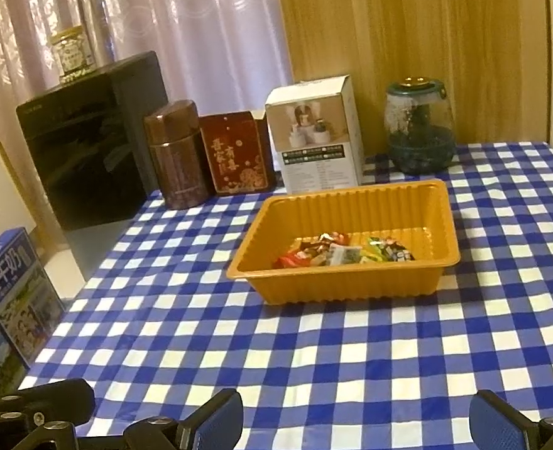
Depth to the spot at pixel (312, 54), please.
34.4 inches.

How far off is the spot at pixel (533, 291) from the spot at pixel (252, 313)?
13.9 inches.

distance the spot at pixel (291, 123) and the spot at pixel (312, 54)
6.9 inches.

nearer the camera? the spot at pixel (543, 331) or the spot at pixel (263, 31)
The spot at pixel (543, 331).

